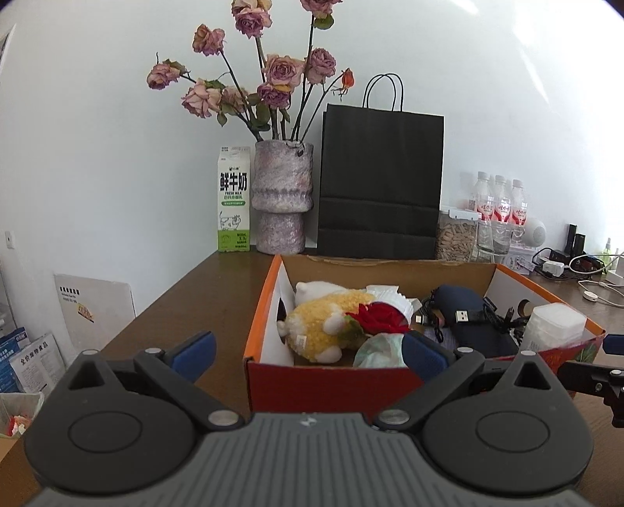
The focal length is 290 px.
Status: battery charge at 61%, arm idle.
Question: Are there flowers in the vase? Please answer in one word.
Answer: Yes

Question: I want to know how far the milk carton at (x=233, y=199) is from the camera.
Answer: 59.8 cm.

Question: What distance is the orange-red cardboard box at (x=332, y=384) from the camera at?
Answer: 15.4 cm.

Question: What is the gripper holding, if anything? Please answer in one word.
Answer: Nothing

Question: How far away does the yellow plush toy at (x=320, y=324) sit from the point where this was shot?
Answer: 23.8 cm.

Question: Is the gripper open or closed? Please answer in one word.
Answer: Open

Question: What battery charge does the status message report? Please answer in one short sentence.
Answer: The reported battery charge is 61%.

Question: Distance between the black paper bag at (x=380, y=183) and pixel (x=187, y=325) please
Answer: 44.3 cm.

